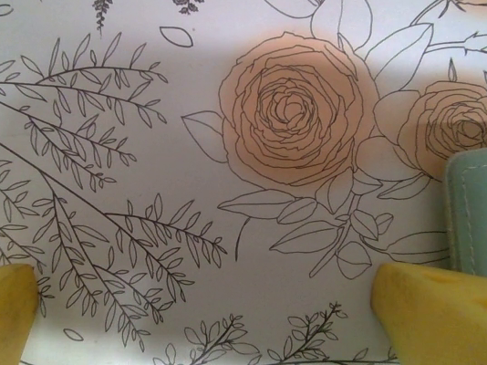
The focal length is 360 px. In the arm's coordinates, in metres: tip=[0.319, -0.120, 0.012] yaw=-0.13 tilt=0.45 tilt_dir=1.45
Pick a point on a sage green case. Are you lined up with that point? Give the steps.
Sage green case: pixel (470, 175)
Where the gripper would land: (213, 276)
Gap right in the picture ≈ 0.060 m
Gap up in the picture ≈ 0.027 m
Picture right, in the arm's axes = (cos(yaw), sin(yaw)) = (cos(-0.13), sin(-0.13)) = (0.992, -0.130)
Picture up, in the arm's axes = (-sin(yaw), cos(yaw)) = (0.130, 0.992)
Move = gap right × picture right + gap up × picture up = 0.060 × (0.992, -0.130) + 0.027 × (0.130, 0.992) = (0.063, 0.019) m
Target = tip + move = (0.319, -0.120) + (0.063, 0.019) = (0.382, -0.101) m
Length of the move = √(0.063² + 0.019²) = 0.066 m
Lined up (within 0.02 m)? 0.066 ≥ 0.02, so no
